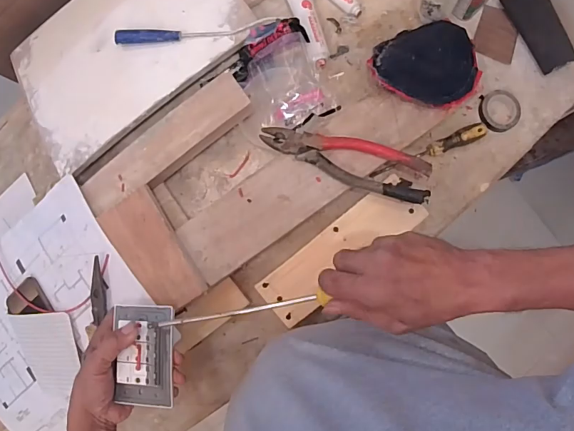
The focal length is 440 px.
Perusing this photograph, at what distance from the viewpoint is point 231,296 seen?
24.46 inches

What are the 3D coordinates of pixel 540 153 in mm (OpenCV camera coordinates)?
(642, -145, 976)

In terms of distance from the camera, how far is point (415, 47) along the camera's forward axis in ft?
1.94

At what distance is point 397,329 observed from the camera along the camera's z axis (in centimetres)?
37.8

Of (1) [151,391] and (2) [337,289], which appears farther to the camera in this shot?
(1) [151,391]

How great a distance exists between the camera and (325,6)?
25.73 inches

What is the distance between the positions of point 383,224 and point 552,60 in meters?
0.39

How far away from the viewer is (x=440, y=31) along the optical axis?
58.8cm

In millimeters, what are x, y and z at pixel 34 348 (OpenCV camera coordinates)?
(-400, 217, 582)

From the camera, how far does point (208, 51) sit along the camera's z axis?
63.2 cm

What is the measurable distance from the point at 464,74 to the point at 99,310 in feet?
2.01

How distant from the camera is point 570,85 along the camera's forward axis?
0.60 m

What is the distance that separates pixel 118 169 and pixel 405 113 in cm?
42.6

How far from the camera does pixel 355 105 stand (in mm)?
594

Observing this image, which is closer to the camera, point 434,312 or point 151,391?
point 434,312

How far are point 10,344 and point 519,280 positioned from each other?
2.366 ft

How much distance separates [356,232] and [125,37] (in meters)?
0.47

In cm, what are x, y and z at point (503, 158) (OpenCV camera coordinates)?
(33.1, -8.1, 61.0)

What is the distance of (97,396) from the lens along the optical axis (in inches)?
17.00

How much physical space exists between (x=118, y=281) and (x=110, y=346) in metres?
0.17
